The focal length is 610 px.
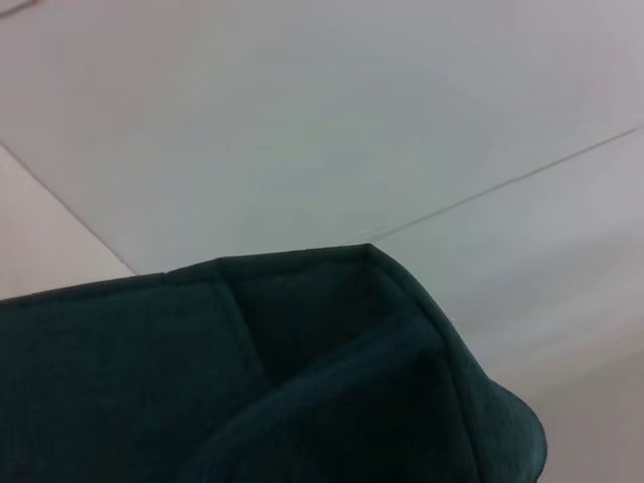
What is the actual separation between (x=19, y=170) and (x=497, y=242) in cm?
52.9

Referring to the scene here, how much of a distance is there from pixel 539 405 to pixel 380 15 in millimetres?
1371

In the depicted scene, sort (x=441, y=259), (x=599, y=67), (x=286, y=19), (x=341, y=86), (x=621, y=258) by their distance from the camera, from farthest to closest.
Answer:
(x=621, y=258) → (x=441, y=259) → (x=599, y=67) → (x=341, y=86) → (x=286, y=19)

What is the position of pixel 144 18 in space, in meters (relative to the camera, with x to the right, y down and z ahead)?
(-0.096, -0.126, 0.346)

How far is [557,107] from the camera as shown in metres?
0.545

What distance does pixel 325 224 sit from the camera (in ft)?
1.895

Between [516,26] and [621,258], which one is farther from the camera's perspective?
[621,258]

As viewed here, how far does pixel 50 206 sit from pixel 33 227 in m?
0.045

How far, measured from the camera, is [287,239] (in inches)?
22.75

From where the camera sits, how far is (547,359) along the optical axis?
4.147ft

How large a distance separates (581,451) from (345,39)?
4.596ft

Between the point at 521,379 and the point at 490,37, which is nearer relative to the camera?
the point at 490,37

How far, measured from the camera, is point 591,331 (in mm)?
1197

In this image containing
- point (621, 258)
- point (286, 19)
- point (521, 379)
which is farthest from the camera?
point (521, 379)

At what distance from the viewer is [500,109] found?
520mm

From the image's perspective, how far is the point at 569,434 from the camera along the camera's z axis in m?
1.508

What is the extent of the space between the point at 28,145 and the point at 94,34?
0.093 metres

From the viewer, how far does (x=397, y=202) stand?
58.8 cm

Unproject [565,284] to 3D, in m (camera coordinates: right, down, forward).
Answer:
(0.375, 0.060, 0.928)

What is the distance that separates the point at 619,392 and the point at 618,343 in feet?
0.774

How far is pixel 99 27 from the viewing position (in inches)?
13.45

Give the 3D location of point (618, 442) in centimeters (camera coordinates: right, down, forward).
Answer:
(72.6, 47.6, 148.4)

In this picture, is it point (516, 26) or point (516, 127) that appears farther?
point (516, 127)
